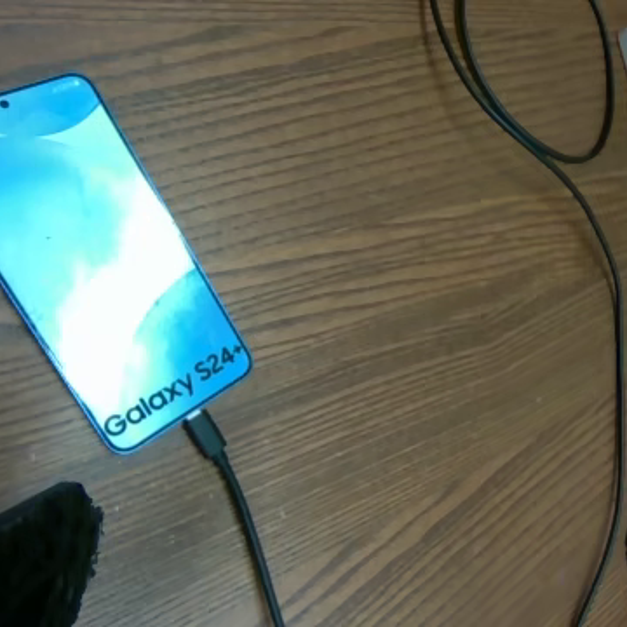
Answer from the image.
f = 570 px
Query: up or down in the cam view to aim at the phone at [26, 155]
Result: up
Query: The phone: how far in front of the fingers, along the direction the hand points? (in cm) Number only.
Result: 17.1
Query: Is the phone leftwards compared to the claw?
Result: Yes
